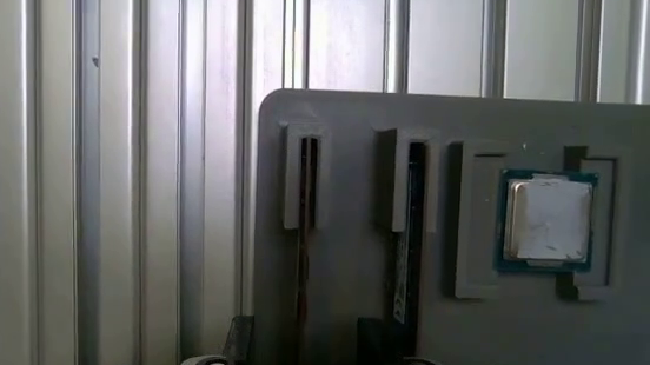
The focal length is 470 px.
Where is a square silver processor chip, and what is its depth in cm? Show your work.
Pixel: (549, 206)
Edge pixels: (545, 261), (551, 176)
Size in the image = √((551 − 545)² + (261 − 176)²) = 85 px
True size ≈ 3.1 cm
Depth = focal length × true size ÷ size in the image = 470 × 3.1 ÷ 85 = 17.1 cm
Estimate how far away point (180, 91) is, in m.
0.177
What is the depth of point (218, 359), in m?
0.116
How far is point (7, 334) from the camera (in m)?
0.178
